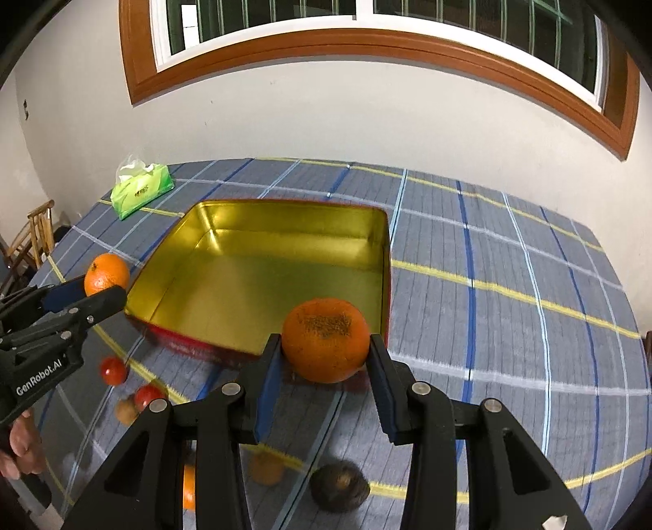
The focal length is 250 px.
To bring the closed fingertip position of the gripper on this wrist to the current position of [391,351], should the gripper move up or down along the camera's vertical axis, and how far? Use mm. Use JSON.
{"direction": "down", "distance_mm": 27}

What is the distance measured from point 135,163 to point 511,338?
2.113 ft

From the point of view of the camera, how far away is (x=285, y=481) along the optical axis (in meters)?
0.133

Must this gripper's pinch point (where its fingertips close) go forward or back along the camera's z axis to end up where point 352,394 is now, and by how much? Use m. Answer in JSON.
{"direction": "forward", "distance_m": 0.050}

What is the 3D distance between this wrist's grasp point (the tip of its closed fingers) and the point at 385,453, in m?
0.103

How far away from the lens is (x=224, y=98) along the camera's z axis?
0.500m

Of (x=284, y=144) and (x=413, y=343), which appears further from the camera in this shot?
(x=284, y=144)

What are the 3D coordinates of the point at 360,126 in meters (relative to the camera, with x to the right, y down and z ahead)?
(0.081, -0.341, 0.492)

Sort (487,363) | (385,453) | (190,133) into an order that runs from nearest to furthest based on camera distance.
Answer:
(385,453) → (487,363) → (190,133)

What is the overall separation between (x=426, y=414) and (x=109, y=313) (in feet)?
0.602

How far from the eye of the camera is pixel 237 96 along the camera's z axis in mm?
493

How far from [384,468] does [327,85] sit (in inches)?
25.07

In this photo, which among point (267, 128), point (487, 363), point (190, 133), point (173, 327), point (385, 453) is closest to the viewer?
point (385, 453)

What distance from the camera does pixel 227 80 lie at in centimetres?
45.9

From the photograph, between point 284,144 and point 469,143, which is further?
point 284,144

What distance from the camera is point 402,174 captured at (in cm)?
41.5

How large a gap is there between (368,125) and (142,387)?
0.601m

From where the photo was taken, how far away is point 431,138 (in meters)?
0.463

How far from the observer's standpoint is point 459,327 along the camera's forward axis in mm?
213

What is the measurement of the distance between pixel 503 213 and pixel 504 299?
0.204 meters

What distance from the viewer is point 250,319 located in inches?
8.93

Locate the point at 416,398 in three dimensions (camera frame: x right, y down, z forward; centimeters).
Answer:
(3.0, 3.9, 7.0)

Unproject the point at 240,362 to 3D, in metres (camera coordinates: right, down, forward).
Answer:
(-0.061, 0.062, 0.167)

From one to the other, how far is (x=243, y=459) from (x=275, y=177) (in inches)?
16.23

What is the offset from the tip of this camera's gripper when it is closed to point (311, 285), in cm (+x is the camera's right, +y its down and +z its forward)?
(-1.4, -2.8, 12.3)

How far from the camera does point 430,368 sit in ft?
0.619

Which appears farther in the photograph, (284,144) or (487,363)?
(284,144)
